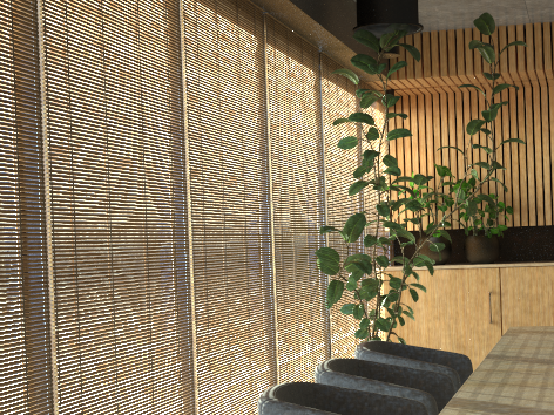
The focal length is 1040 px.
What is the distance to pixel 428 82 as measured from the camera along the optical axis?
10.1 m

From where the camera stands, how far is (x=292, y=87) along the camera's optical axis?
24.8ft

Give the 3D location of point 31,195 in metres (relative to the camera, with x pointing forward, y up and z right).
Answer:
(3.97, 0.04, -0.91)

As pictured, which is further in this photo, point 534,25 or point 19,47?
point 534,25

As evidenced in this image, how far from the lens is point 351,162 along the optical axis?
30.4 feet

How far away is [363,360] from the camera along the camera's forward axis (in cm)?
541

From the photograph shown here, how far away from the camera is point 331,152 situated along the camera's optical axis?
8555 mm

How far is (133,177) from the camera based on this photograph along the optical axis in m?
4.84

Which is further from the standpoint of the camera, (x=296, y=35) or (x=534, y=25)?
(x=534, y=25)

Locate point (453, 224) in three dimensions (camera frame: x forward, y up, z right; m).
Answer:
(10.80, -0.18, 1.85)

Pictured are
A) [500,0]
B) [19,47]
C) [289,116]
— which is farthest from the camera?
[500,0]

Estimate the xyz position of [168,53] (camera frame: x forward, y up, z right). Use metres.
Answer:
(5.34, 0.77, -0.54)

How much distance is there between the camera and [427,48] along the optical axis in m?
9.79

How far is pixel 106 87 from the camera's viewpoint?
4620 millimetres

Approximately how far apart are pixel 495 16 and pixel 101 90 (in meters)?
5.50

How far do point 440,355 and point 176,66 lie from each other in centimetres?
234

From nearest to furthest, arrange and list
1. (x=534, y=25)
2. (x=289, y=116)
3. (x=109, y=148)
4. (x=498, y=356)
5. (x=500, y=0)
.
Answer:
(x=109, y=148), (x=498, y=356), (x=289, y=116), (x=500, y=0), (x=534, y=25)

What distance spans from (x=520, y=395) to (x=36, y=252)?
6.22 feet

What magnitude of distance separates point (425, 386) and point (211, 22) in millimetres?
2353

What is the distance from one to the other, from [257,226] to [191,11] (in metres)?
1.52

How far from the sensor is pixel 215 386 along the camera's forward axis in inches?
225

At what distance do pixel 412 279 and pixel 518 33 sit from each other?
8.53 ft

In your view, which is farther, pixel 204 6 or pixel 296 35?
pixel 296 35
